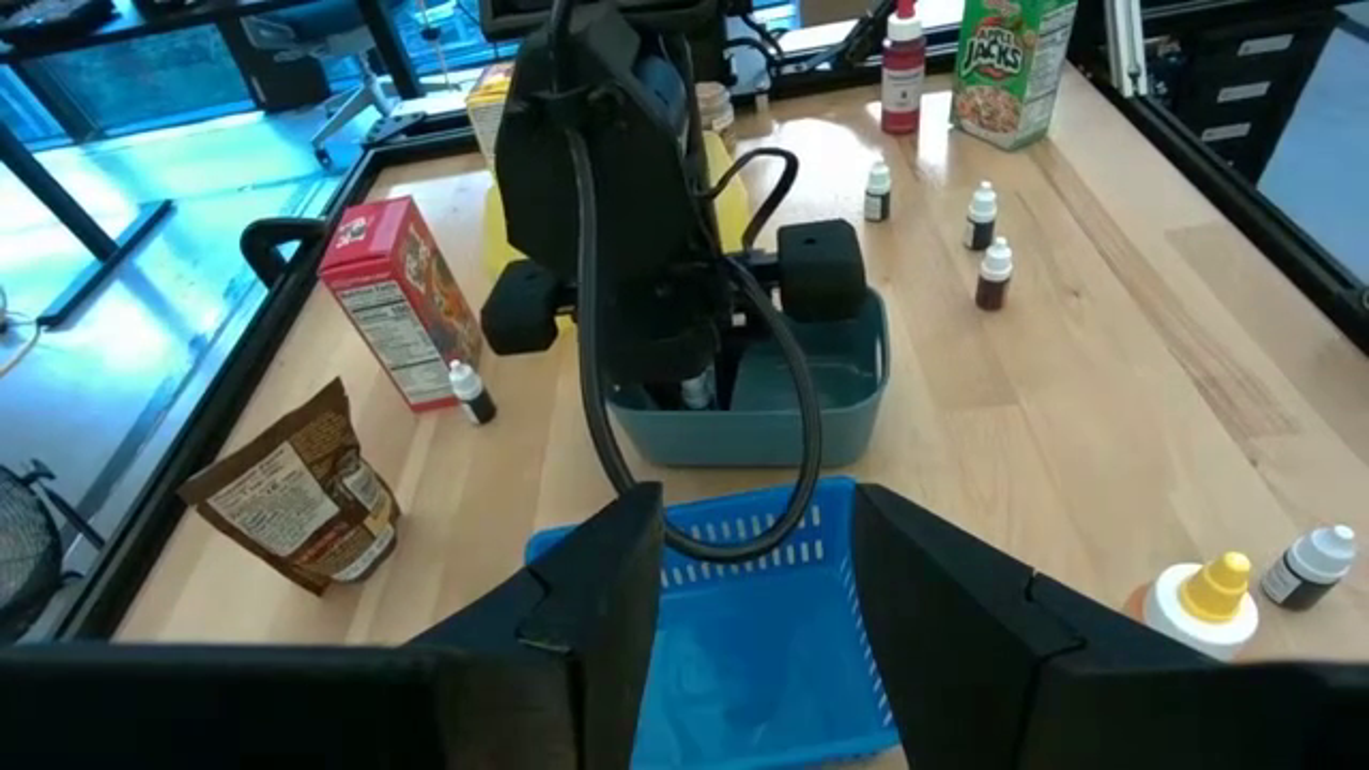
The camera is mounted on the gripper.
Which way does the red carton located at (388,279) travel if it's shoved inward, toward the photo's middle, left or right?
right
To set a cup down right next to the brown packet located at (291,495), which side of the image should it go on, left or right?
left
